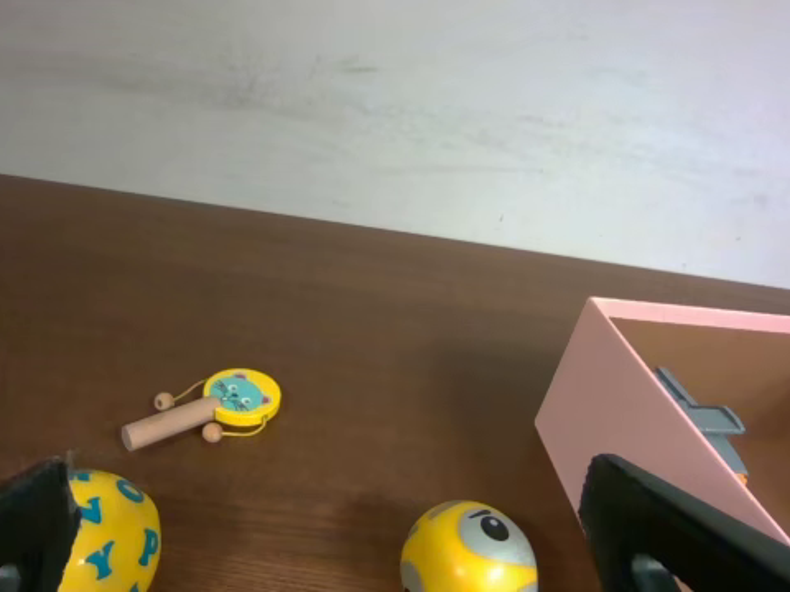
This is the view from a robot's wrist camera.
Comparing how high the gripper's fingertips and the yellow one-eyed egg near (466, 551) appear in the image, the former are higher.
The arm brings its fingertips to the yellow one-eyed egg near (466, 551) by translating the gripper 54 mm to the right, 115 mm down and 78 mm forward.
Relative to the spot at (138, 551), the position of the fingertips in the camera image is higher.
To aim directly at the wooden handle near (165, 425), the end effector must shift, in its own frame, down.
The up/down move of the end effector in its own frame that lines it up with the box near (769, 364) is 115 mm down.
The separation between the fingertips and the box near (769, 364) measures 370 mm.
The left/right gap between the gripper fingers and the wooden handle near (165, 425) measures 97 mm to the left.
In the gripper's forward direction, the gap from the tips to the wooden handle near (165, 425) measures 172 mm.
